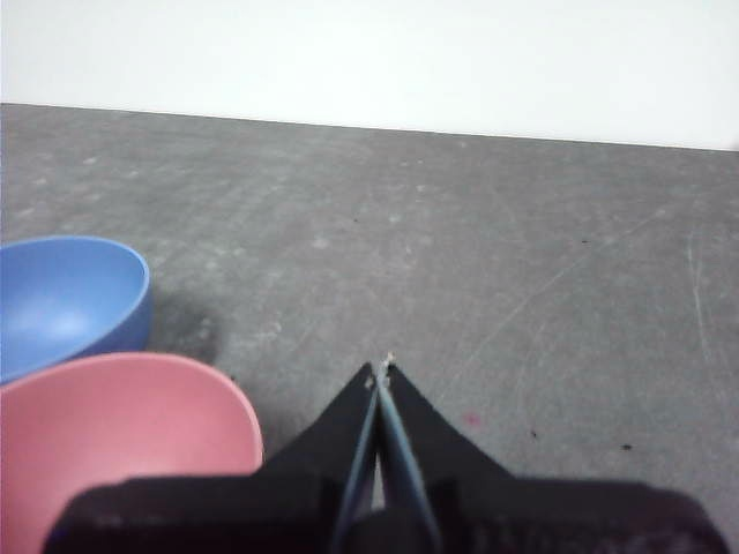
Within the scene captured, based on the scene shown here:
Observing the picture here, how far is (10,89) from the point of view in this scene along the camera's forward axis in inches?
33.55

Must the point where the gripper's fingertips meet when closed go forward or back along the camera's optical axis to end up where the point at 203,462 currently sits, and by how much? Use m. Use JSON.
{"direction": "forward", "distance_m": 0.136}

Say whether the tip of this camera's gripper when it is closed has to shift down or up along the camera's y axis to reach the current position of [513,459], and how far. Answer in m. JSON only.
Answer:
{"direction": "down", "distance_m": 0.080}

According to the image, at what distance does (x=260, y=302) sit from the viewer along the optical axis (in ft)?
1.387

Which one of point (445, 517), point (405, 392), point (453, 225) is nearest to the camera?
point (445, 517)

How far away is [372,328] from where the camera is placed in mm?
397

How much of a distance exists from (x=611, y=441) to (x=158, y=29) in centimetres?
79.0

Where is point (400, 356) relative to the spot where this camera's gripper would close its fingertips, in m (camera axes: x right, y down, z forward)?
(0.015, 0.032, 0.237)

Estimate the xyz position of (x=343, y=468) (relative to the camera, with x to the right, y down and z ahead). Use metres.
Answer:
(-0.006, 0.030, 0.082)

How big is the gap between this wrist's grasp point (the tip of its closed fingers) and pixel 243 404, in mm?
127

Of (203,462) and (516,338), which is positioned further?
(516,338)

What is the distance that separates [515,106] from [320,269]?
0.435m

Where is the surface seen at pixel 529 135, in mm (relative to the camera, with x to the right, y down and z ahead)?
(218, -202, 755)

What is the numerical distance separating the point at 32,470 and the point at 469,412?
0.238 meters

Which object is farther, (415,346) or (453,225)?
(453,225)

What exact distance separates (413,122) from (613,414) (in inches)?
21.81

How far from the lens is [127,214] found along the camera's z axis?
21.51 inches

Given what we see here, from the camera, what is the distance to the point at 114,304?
36.4cm

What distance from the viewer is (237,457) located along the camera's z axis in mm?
248

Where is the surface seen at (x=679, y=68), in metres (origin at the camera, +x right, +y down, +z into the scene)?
(0.389, -0.268, 0.677)

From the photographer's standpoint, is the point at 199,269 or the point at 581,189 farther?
the point at 581,189

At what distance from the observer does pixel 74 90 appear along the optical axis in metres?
0.836

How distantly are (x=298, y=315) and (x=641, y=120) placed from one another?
0.580 m

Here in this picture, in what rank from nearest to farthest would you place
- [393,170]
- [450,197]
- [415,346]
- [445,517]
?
[445,517] < [415,346] < [450,197] < [393,170]

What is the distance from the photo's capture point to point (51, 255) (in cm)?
36.3

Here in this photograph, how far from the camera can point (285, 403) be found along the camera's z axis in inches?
13.20

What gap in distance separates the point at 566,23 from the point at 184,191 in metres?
0.520
